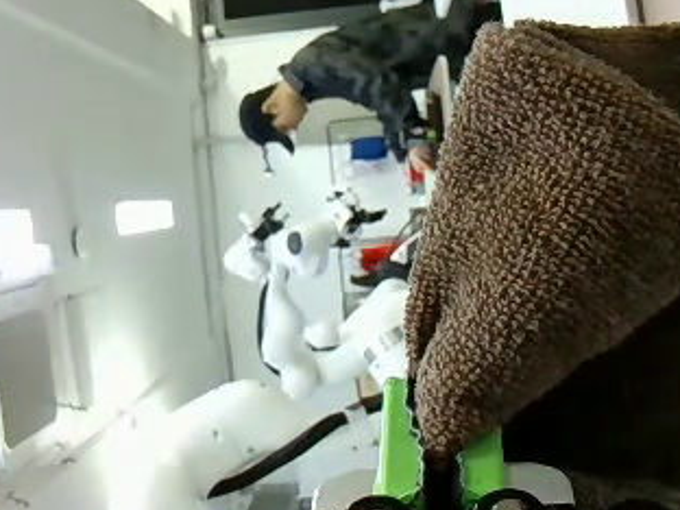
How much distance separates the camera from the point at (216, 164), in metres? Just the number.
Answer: 5.83
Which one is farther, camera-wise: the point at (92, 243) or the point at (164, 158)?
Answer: point at (164, 158)
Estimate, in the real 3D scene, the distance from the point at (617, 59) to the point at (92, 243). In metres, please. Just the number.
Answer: 4.20
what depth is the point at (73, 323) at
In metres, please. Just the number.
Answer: 3.74
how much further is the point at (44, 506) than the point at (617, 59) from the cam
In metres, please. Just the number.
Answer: 3.10
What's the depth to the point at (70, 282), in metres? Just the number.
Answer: 3.78
